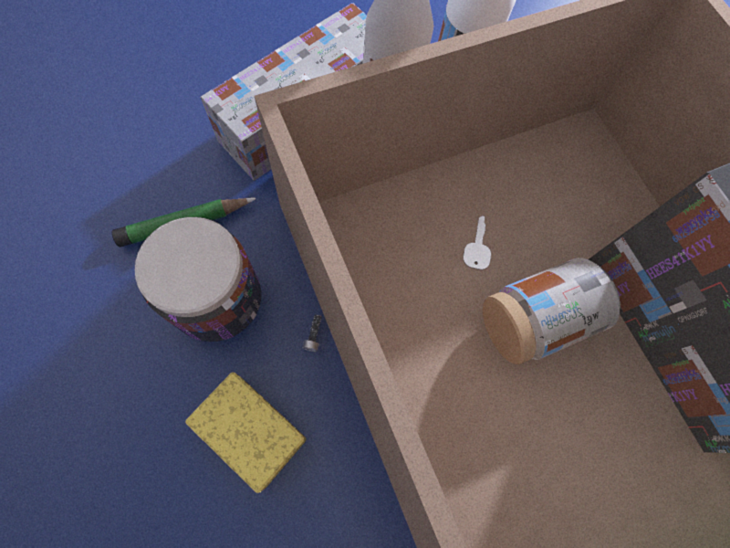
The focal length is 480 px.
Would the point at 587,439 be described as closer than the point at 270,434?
No

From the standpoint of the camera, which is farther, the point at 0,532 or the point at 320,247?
the point at 0,532

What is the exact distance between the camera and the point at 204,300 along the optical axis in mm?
367

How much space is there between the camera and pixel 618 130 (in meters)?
0.546

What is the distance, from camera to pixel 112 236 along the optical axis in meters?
0.466

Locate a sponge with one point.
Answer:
[246,432]

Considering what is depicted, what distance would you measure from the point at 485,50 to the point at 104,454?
0.470 metres

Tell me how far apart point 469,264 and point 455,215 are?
0.191 feet

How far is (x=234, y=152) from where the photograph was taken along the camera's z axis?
19.66 inches

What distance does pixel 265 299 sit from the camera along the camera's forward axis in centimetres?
47.2

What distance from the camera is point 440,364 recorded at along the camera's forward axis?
457 mm

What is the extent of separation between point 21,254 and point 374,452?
0.395 metres

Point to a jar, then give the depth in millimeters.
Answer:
(551, 310), 406 millimeters

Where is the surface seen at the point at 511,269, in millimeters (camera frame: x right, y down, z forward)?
(151, -4, 494)

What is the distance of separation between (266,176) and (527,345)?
0.316 m

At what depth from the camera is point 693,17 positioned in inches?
16.57

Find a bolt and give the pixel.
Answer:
(313,335)

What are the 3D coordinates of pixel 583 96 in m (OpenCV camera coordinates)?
(0.242, -0.197, 0.530)

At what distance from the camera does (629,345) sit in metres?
0.474

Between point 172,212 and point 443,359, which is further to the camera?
point 172,212
